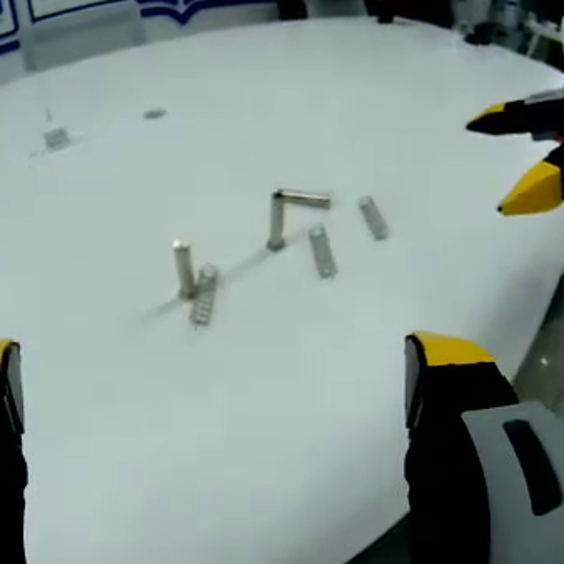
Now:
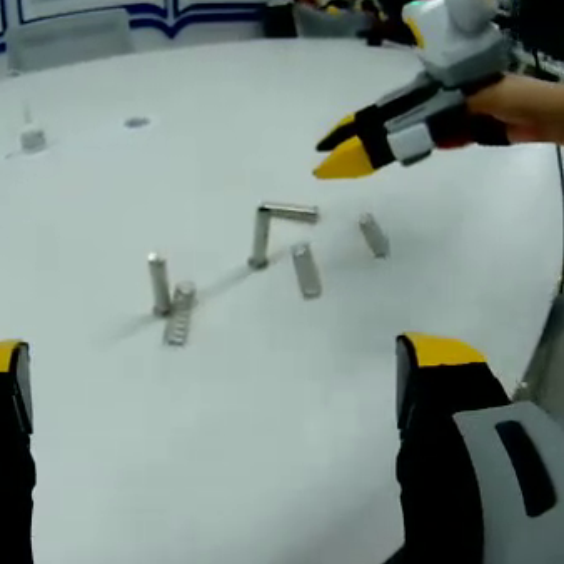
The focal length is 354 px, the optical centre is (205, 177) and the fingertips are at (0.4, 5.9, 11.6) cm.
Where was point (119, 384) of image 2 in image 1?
[148, 364]
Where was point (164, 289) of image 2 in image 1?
[189, 273]
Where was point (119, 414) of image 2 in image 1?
[148, 392]
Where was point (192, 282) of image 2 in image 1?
[215, 266]
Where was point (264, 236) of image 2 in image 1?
[280, 220]
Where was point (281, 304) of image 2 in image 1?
[299, 284]
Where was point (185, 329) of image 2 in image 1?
[210, 310]
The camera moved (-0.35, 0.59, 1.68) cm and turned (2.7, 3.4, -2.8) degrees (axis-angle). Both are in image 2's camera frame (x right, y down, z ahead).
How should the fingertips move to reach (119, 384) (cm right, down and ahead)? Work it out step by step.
Same point in image 1: (148, 364)
Lens distortion: too large to triangulate
Depth ≈ 20.0 cm
Right of the camera ≈ -5.7 cm
Down from the camera ≈ 13.7 cm
From the fingertips = (right, down, depth) - fingertips = (-5.7, 13.7, 20.0) - (0.4, 5.9, 11.6) = (-6.1, 7.8, 8.4) cm
Would closing now pinch that exact spot? no
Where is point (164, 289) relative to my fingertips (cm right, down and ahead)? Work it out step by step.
Same point in image 1: (189, 273)
Lens distortion: small
With the camera's turn undone = (189, 273) rotated by (-2.7, -3.4, 2.8) degrees = (162, 290)
Shift in x = 162 - 164 = -2 px, too small to triangulate
Depth ≈ 23.5 cm
Right of the camera ≈ -2.9 cm
Down from the camera ≈ 7.8 cm
From the fingertips = (right, down, depth) - fingertips = (-2.9, 7.8, 23.5) - (0.4, 5.9, 11.6) = (-3.3, 1.9, 11.9) cm
Would closing now pinch that exact spot? no
